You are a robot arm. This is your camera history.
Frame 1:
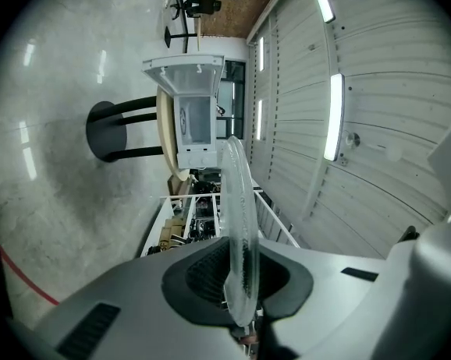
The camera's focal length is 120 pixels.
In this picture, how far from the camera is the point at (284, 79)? 8.0 feet
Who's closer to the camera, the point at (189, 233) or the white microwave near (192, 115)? the white microwave near (192, 115)
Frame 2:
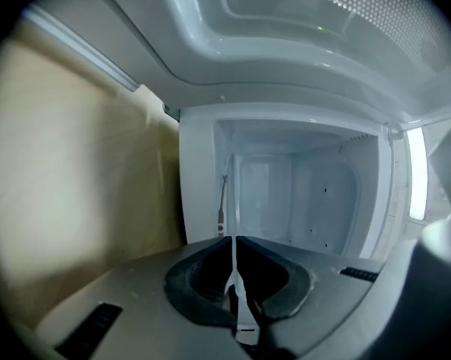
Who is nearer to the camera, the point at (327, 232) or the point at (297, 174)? the point at (327, 232)
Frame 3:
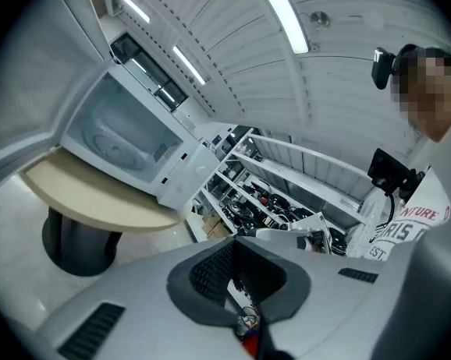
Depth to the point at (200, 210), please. 8.4 feet
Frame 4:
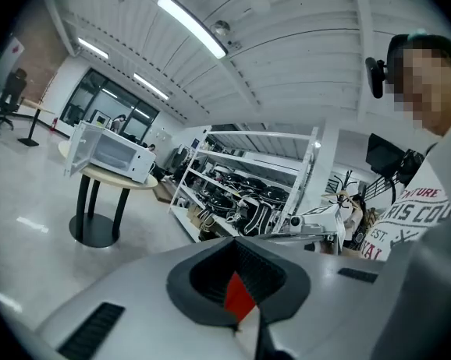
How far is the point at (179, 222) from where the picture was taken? 7.5 feet
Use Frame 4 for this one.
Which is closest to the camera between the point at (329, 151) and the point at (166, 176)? the point at (329, 151)
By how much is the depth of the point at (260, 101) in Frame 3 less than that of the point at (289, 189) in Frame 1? 1.4 feet
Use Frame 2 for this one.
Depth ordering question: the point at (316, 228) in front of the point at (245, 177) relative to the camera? yes
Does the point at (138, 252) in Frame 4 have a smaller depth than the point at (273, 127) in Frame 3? yes
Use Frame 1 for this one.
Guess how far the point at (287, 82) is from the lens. 7.7 feet
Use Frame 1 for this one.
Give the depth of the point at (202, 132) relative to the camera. 2.4 feet
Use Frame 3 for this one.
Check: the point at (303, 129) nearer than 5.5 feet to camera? no
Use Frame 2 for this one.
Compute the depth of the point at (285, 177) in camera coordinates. 1.1 feet
